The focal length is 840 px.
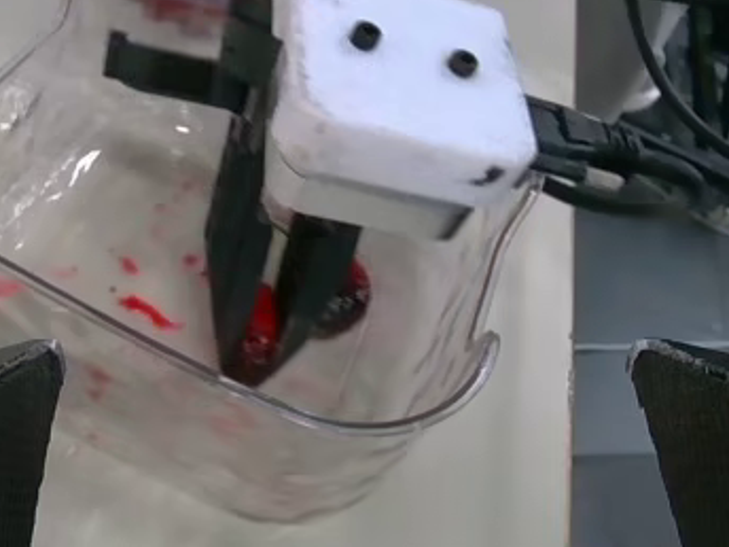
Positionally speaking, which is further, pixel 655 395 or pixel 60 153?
pixel 60 153

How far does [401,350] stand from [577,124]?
0.323ft

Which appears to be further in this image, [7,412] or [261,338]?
[261,338]

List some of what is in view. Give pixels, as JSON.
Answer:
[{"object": "clear bowl", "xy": [7, 213]}]

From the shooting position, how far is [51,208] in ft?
0.826

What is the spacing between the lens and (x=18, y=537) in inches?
3.17

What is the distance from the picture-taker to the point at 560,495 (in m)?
0.257

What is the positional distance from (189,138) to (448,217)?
0.522 feet

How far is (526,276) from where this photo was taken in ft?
1.027

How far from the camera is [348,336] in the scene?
26.2 centimetres

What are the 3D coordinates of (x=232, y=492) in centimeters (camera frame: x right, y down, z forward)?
(-3.5, 5.8, 21.7)

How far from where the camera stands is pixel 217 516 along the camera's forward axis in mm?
212

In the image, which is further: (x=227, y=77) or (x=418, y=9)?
(x=227, y=77)

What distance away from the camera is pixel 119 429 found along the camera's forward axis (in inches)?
8.43

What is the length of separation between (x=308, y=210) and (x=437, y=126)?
28mm

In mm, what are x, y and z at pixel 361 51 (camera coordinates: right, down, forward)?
(-1, -39, 151)

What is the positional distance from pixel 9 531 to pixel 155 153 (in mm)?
219

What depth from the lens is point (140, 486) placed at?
209 mm
